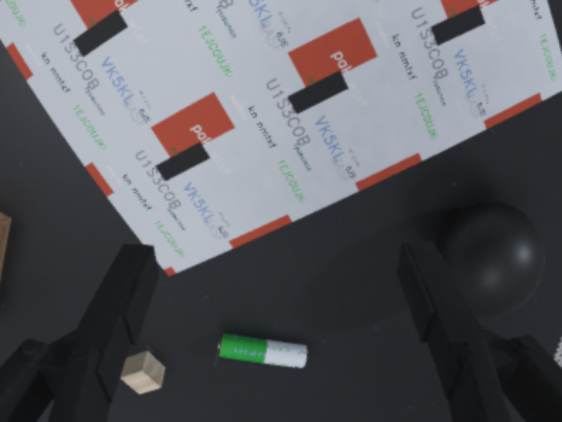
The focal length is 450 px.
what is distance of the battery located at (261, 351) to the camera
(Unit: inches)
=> Depth: 12.7 in.
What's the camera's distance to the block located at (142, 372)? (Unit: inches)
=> Close to 12.8 in.
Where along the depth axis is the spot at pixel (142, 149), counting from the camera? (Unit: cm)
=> About 25.6 cm.
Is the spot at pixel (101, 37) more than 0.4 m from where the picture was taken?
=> Nope.
